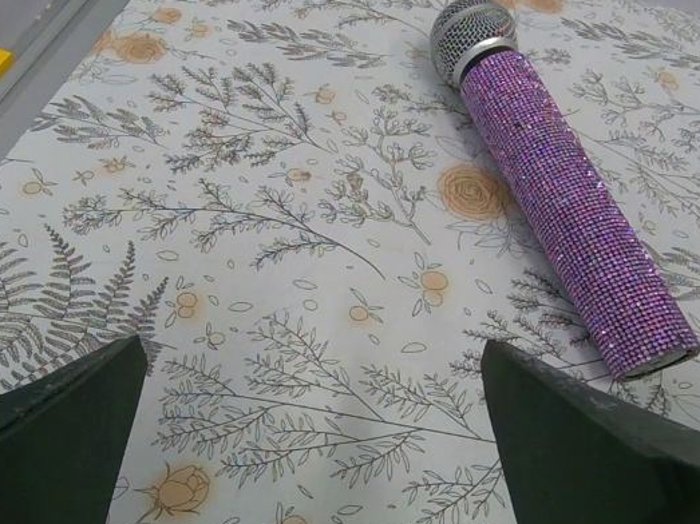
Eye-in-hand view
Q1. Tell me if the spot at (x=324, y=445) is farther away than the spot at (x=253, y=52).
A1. no

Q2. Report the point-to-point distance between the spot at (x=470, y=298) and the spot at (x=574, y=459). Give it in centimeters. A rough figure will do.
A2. 18 cm

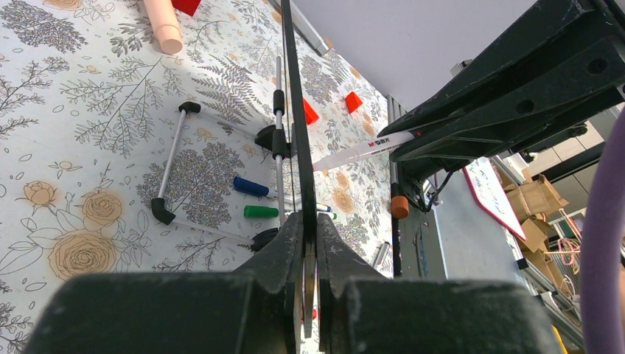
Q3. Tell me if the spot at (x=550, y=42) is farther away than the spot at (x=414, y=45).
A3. no

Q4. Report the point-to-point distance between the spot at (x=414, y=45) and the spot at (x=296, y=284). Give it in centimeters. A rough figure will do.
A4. 87 cm

